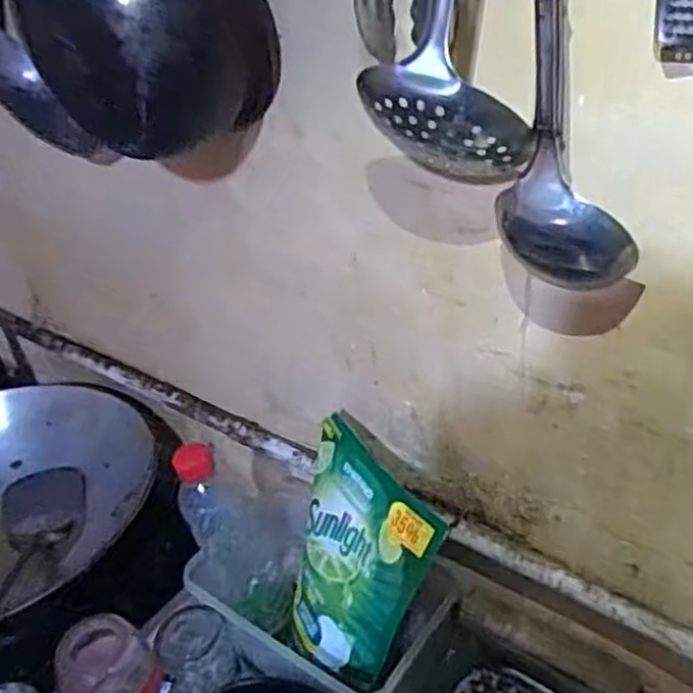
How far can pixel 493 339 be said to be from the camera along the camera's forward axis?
589 millimetres

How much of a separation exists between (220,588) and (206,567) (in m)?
0.029

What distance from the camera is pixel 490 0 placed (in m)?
0.450

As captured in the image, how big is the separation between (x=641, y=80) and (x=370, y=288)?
286mm

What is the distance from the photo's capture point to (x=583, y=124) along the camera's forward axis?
17.74 inches

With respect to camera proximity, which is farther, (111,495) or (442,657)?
(111,495)

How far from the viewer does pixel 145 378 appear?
971 mm

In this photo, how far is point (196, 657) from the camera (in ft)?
2.434

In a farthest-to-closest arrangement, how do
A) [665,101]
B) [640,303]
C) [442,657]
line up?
1. [442,657]
2. [640,303]
3. [665,101]

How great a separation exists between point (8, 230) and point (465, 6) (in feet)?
2.827

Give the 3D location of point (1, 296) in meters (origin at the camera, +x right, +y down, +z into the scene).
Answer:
(-0.499, -0.075, 1.196)

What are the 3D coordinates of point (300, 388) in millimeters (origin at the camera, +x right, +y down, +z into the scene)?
(-43, 41, 792)

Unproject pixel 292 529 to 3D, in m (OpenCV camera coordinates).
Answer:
(-0.055, 0.197, 0.869)

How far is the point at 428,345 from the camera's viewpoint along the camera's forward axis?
0.643 m

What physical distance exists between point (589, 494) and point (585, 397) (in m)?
0.095

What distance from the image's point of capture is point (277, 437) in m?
0.870

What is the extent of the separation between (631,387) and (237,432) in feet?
1.543

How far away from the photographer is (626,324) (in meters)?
0.506

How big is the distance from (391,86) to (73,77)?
0.917 feet

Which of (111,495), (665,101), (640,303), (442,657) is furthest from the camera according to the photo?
(111,495)

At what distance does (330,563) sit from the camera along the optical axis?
71.6 centimetres
